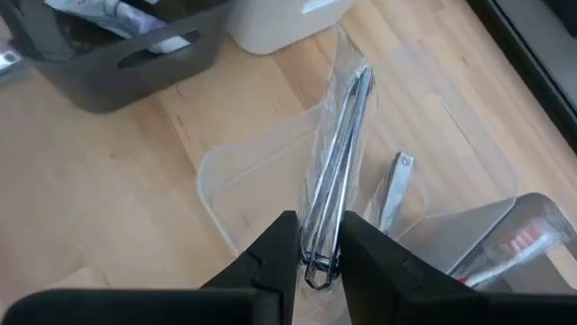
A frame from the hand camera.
- depth to the spot at pixel (x=295, y=99): 29.5 centimetres
- the spot at pixel (x=166, y=133) camera depth: 25.5 centimetres
- point-to-point distance the spot at pixel (x=527, y=83)–the spot at pixel (x=295, y=99): 29.9 centimetres
- the spot at pixel (x=392, y=68) depth (from camera): 33.7 centimetres
- camera-to-spot at pixel (x=217, y=228) distance: 24.5 centimetres
- estimated 3D distance, the spot at pixel (x=392, y=68) to the spot at pixel (x=302, y=79): 10.2 centimetres
- the spot at pixel (x=527, y=83) depth from viewpoint: 38.8 centimetres
